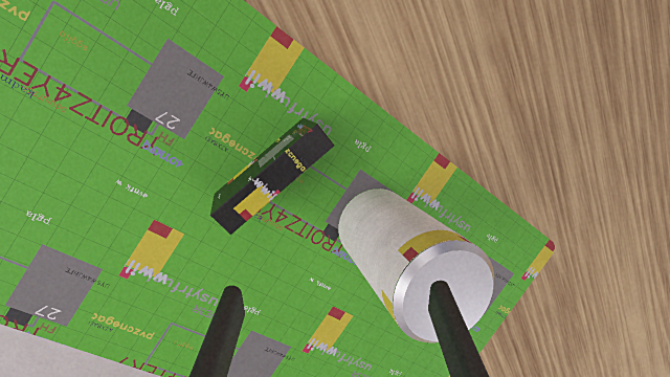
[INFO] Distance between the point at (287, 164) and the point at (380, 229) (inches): 3.0
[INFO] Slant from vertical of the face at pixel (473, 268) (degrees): 90
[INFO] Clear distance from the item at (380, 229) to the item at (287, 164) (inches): 2.3
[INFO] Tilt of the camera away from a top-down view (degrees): 21
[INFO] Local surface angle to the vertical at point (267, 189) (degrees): 90
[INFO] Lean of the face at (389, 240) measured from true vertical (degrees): 0
